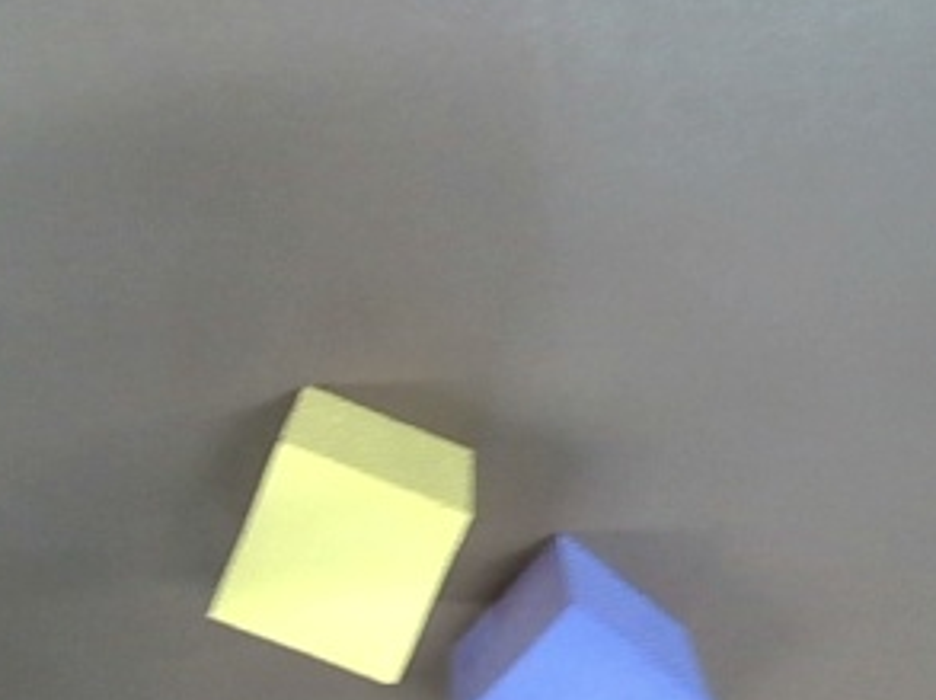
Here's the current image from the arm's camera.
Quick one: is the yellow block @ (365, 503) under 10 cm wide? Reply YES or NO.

YES

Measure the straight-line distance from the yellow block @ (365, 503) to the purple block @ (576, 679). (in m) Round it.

0.09 m

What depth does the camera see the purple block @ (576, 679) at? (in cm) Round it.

39 cm

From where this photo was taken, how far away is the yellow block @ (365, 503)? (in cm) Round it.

36 cm

